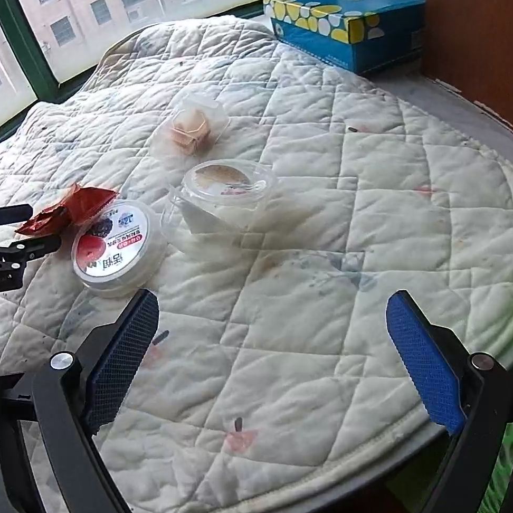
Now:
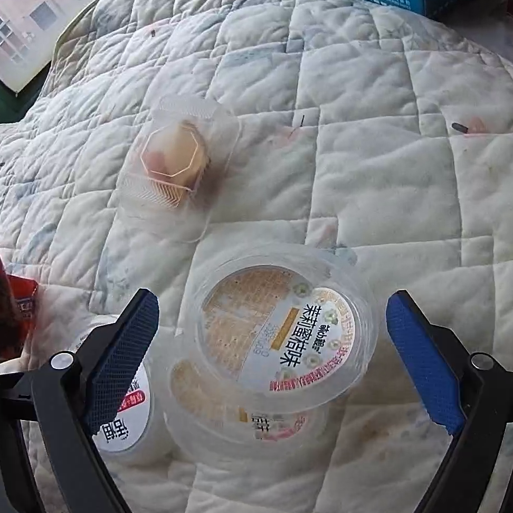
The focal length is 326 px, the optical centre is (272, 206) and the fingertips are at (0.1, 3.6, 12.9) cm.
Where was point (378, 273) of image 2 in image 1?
[287, 187]
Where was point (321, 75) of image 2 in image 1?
[281, 100]
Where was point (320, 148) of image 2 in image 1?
[271, 134]
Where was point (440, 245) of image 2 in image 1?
[325, 179]
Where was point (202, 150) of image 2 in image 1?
[206, 125]
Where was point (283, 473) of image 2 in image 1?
[215, 287]
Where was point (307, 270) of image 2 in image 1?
[249, 174]
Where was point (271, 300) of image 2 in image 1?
[228, 181]
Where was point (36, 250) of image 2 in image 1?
[70, 180]
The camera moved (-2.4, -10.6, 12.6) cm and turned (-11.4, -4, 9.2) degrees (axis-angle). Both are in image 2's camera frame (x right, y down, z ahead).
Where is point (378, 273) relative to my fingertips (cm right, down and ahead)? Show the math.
Same point in image 1: (287, 187)
Lens distortion: small
With the camera's turn undone = (287, 187) rotated by (11.4, 4, -9.2) degrees = (302, 116)
Shift in y = 116 - 273 = -157 px
Pixels from centre = 116 - 206 = -90 px
Depth = (focal length * move down - pixels from centre * move ahead) / shift = (326 * (-10.6) - (-90) * 12.6) / (-157) = (-3455.6 - (-1134)) / (-157) = -2321.6 / (-157) = 14.8 cm
Right of the camera ≈ 5.1 cm
Down from the camera ≈ 3.2 cm
Offset = (right, down, depth) - fingertips = (5.1, 3.2, 14.8) - (0.1, 3.6, 12.9) = (5.0, -0.4, 1.9) cm
Between the fingers? no
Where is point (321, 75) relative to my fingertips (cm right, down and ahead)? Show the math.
Same point in image 1: (281, 100)
Lens distortion: small
With the camera's turn undone = (281, 100) rotated by (11.4, 4, -9.2) degrees = (281, 20)
Shift in y = 20 - 75 = -55 px
Pixels from centre = 20 - 206 = -186 px
Depth = (focal length * move down - pixels from centre * move ahead) / shift = (326 * (-10.6) - (-186) * 12.6) / (-55) = (-3455.6 - (-2343.6)) / (-55) = -1112 / (-55) = 20.2 cm
Right of the camera ≈ 3.3 cm
Down from the camera ≈ -8.7 cm
Offset = (right, down, depth) - fingertips = (3.3, -8.7, 20.2) - (0.1, 3.6, 12.9) = (3.2, -12.3, 7.3) cm
Between the fingers? no
